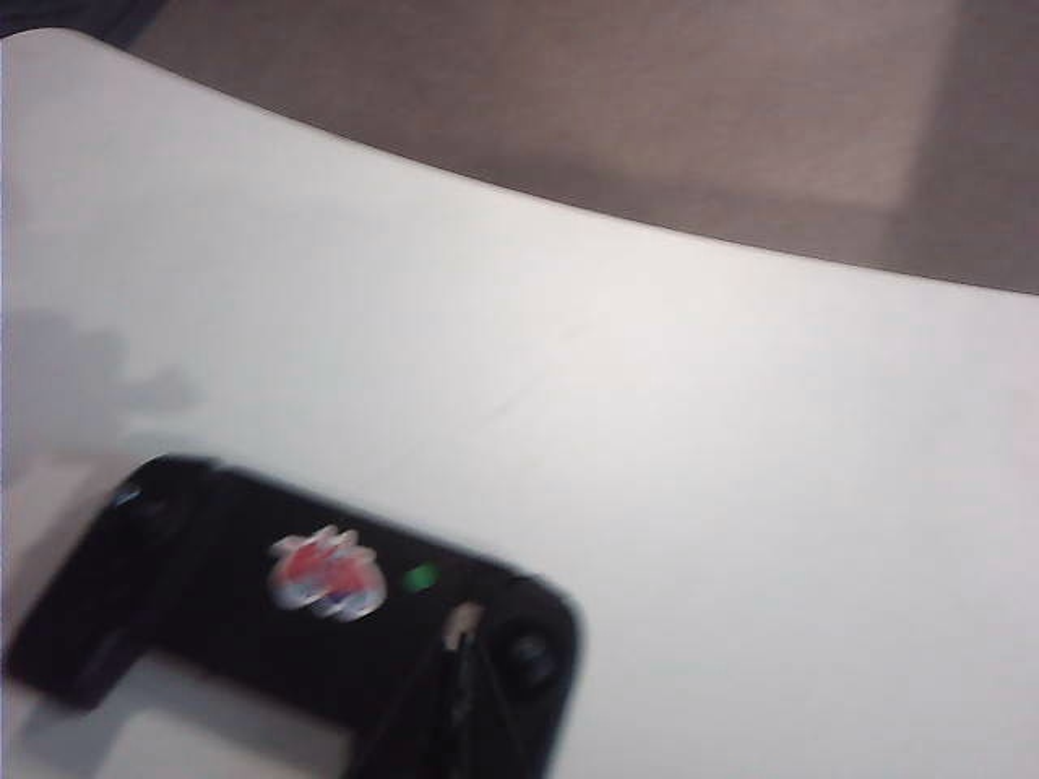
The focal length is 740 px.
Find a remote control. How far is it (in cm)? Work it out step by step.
Pixel: (293, 602)
Endpoints: (67, 561), (563, 705)
Apparent size = √((563 - 67)² + (705 - 561)²) = 516 px
Real size ≈ 20.6 cm
Distance = focal length · real size / apparent size = 740 · 20.6 / 516 = 29.5 cm
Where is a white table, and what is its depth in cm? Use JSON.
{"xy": [682, 406], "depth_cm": 36.0}
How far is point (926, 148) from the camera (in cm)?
124.1
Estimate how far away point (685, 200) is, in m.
1.222
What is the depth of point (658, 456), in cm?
35.1
